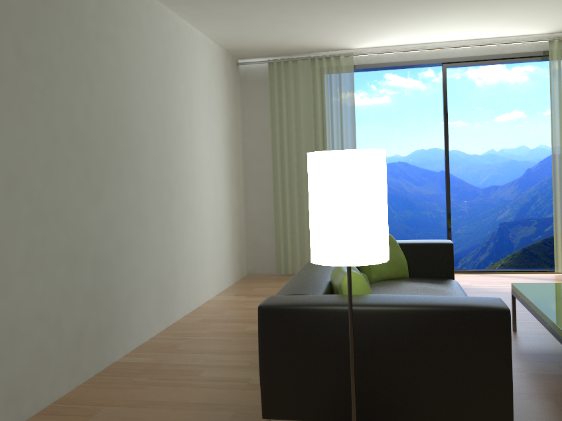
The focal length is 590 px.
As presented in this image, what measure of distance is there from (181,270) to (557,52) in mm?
4626

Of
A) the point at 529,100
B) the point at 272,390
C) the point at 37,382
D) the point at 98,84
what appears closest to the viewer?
the point at 272,390

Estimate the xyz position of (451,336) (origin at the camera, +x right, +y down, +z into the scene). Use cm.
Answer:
(67, 49, 233)

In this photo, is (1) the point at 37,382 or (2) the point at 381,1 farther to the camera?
(2) the point at 381,1

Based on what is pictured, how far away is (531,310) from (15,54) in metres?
3.27

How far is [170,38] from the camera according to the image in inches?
194

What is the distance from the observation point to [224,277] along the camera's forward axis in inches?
249

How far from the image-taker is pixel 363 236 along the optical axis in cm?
200

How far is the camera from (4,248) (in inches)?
110

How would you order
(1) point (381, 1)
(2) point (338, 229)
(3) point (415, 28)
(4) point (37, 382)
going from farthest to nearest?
(3) point (415, 28)
(1) point (381, 1)
(4) point (37, 382)
(2) point (338, 229)

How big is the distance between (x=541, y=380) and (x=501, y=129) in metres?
10.0

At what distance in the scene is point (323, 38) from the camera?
6.16 meters

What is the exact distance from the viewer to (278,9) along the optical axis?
507 cm

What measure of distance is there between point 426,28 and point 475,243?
7.73 metres

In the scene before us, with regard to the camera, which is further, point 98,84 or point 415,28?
point 415,28

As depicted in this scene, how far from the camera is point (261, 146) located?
7.18 m

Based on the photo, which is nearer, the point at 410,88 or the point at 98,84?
the point at 98,84

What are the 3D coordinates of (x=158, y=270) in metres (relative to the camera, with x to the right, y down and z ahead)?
(-0.96, 0.46, 4.59)

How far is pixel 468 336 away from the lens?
7.60 feet

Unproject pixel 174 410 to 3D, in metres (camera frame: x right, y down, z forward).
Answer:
(-0.54, 1.01, 3.01)

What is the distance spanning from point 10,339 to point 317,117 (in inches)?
186

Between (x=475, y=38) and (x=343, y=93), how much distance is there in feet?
5.11

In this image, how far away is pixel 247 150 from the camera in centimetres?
722
